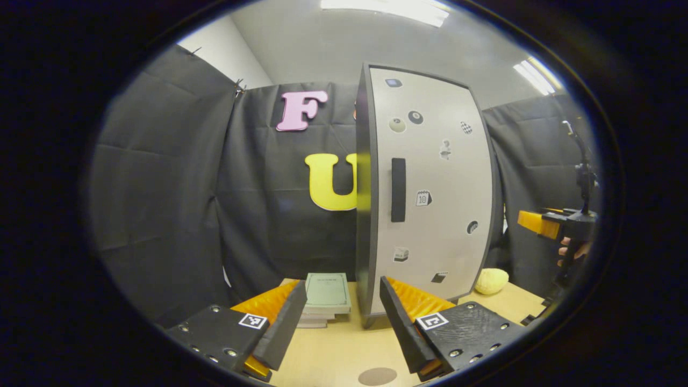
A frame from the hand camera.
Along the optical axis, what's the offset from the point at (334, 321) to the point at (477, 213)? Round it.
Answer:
about -11 centimeters
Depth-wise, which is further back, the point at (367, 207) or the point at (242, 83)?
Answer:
the point at (242, 83)
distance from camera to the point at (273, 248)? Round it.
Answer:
about 85 centimeters
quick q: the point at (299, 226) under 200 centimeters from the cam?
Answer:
yes
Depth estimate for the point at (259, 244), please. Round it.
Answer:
about 83 centimeters
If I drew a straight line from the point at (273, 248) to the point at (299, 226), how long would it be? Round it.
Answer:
about 21 centimeters
